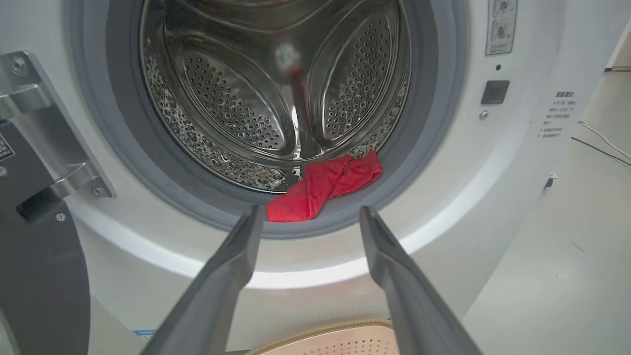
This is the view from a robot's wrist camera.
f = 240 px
The depth of the metal hinge at (54, 143) is 192 mm.
The distance between the camera and the perforated steel drum at (236, 99) comes out to 489 mm.
The depth of the grey rubber gasket at (428, 123) is 216 mm.
The grey warning sticker at (498, 24) is at a depth of 169 mm.
